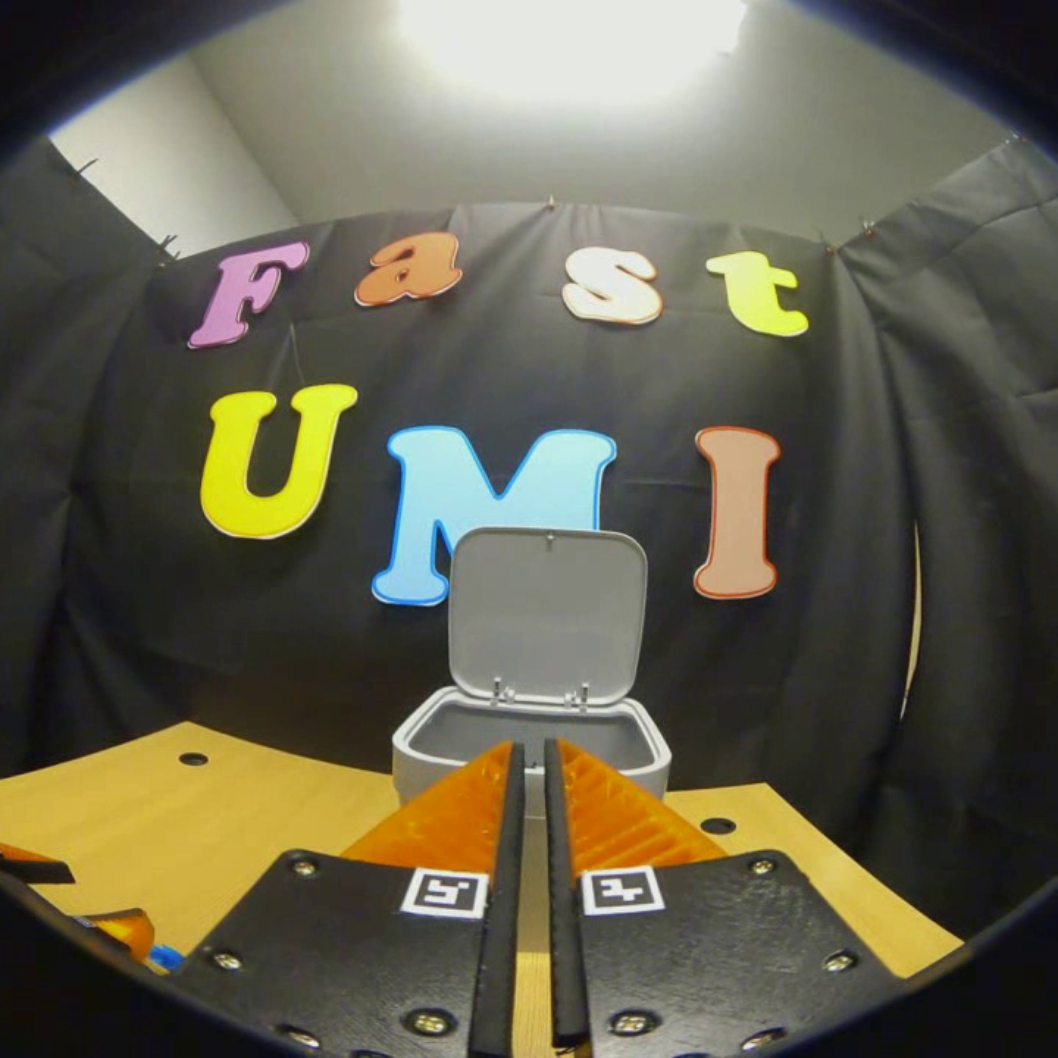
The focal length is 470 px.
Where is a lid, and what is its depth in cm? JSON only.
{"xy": [545, 582], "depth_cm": 43.9}
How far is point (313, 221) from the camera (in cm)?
85.0
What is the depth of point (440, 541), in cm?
65.9
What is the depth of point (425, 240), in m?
0.754
